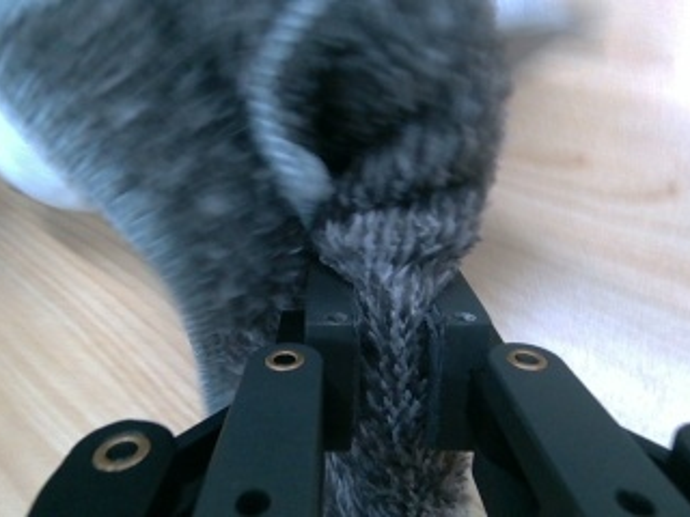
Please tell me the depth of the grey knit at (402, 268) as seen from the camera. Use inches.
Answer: 3.3 in or so.
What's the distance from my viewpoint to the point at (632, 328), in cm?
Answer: It's roughly 15.7 cm from the lens.
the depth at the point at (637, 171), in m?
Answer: It's 0.179 m away.
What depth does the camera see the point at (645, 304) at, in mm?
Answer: 159 mm.
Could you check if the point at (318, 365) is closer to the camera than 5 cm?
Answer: Nope.
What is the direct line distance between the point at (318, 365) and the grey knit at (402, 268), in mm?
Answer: I'd say 24 mm.
